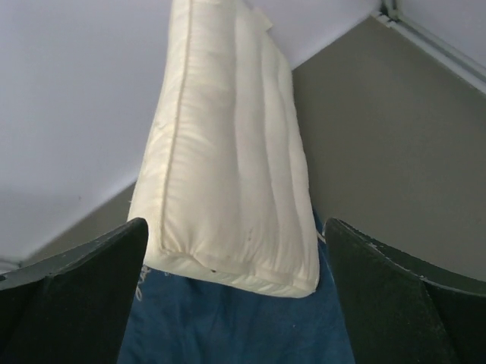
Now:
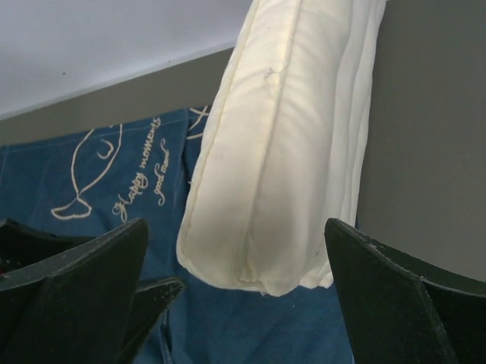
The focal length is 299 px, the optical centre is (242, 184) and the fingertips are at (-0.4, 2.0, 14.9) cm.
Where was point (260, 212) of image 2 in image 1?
[170, 203]
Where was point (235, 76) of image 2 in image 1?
[150, 136]
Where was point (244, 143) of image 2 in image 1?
[155, 168]
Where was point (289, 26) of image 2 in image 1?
[177, 97]
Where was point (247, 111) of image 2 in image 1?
[157, 149]
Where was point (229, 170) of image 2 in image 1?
[148, 186]
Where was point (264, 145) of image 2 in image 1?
[165, 164]
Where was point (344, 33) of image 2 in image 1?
[223, 91]
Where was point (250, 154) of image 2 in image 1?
[158, 172]
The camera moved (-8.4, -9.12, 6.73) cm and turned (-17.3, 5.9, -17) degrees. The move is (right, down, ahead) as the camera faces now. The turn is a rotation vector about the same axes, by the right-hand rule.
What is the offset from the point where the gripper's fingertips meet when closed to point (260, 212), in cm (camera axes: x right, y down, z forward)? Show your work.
Same point in image 1: (170, 203)
Lens distortion: small
With the camera's turn undone = (170, 203) rotated by (17.3, -5.9, 17) degrees = (145, 83)
Disparity in y = 83 - 212 = -129 px
Pixels from centre = 83 - 184 = -101 px
Depth = (focal length * move down - pixels from centre * move ahead) / disparity = (299 * (-9.12) - (-101) * 6.73) / (-129) = (-2726.88 - (-679.73)) / (-129) = -2047.15 / (-129) = 15.9 cm
Right of the camera = (x - centre x) * depth / focal length = (260 - 242) * 15.9 / 299 = 1.0 cm
Down from the camera = (y - centre y) * depth / focal length = (212 - 184) * 15.9 / 299 = 1.5 cm
Offset = (right, down, depth) - fingertips = (1.0, 1.5, 15.9) - (-0.4, 2.0, 14.9) = (1.4, -0.5, 1.0) cm
Would the fingertips close on that exact spot? maybe
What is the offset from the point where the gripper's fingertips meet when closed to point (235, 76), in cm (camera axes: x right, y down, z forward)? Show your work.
Same point in image 1: (150, 136)
Lens distortion: small
With the camera's turn undone = (150, 136) rotated by (17.3, -5.9, 17) degrees = (138, -3)
Disparity in x = 138 - 235 = -97 px
Pixels from centre = 138 - 242 = -104 px
Depth = (focal length * move right - pixels from centre * move ahead) / disparity = (299 * (-8.4) - (-104) * 6.73) / (-97) = (-2511.6 - (-699.92)) / (-97) = -1811.68 / (-97) = 18.7 cm
Right of the camera = (x - centre x) * depth / focal length = (235 - 242) * 18.7 / 299 = -0.4 cm
Down from the camera = (y - centre y) * depth / focal length = (76 - 184) * 18.7 / 299 = -6.8 cm
Offset = (right, down, depth) - fingertips = (-0.4, -6.8, 18.7) - (-0.4, 2.0, 14.9) = (0.0, -8.8, 3.8) cm
Would the fingertips close on that exact spot? no
